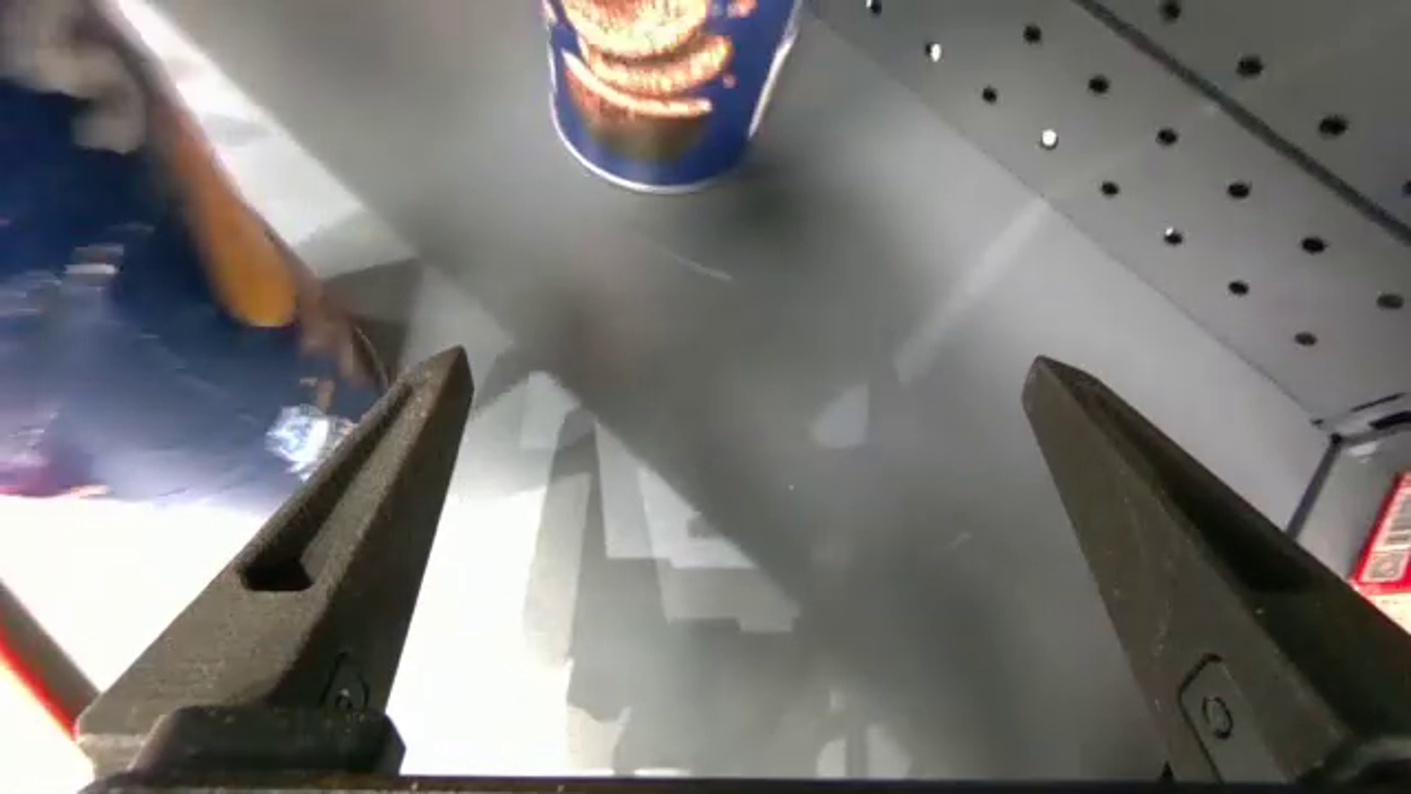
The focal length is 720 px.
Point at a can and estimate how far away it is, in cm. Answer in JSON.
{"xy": [664, 65], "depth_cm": 19.1}
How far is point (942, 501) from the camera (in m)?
0.213
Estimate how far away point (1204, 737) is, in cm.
8.0
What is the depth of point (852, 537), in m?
0.206
